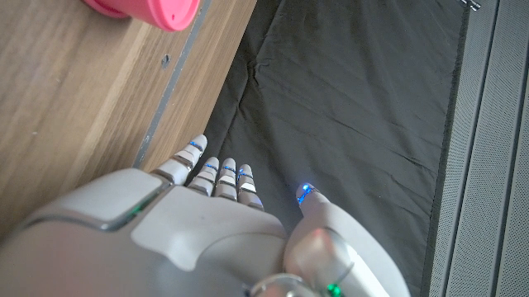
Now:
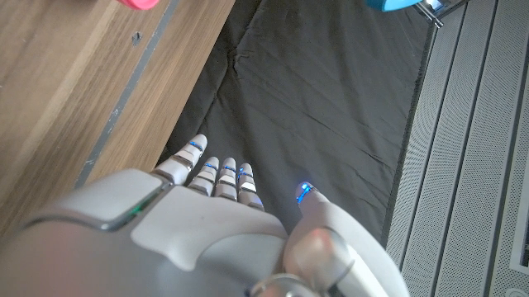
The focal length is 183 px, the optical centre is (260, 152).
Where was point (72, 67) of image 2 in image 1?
[105, 100]
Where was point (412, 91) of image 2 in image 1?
[449, 84]
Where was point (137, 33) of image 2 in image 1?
[166, 55]
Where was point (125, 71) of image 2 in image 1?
[155, 96]
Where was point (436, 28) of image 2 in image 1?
[471, 11]
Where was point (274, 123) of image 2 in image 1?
[299, 131]
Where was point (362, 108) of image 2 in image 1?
[393, 107]
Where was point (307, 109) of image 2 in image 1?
[332, 113]
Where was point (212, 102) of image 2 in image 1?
[234, 115]
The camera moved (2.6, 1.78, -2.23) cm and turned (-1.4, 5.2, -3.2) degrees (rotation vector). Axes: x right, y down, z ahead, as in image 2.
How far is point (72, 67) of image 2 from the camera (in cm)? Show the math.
Match in image 1: (105, 100)
Lens distortion: small, but non-square pixels can throw off triangulation
Depth: about 14.9 cm
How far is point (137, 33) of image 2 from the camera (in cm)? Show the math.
Match in image 1: (166, 55)
Lens distortion: small, but non-square pixels can throw off triangulation
Depth: about 20.4 cm
